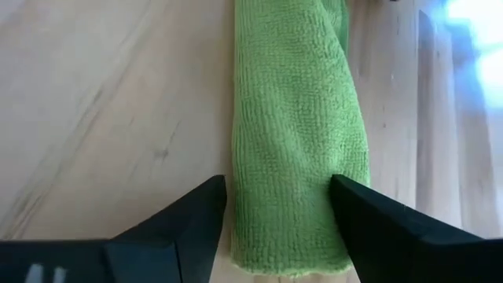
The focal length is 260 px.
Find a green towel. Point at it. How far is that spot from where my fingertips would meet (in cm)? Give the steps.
Where the fingertips would meet: at (276, 186), depth ≈ 10.9 cm
Green towel: at (299, 140), depth ≈ 10.6 cm
Forward = object depth − fingertip depth = 10.6 − 10.9 = -0.3 cm
Right of the fingertips ≈ 0.9 cm
Down from the fingertips ≈ -1.9 cm
Distance = √(forward² + right² + down²) = √((-0.3)² + 0.9² + (-1.9)²) = 2.1 cm
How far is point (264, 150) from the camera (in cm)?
10.3
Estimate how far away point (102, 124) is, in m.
0.092
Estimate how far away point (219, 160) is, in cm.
10.6
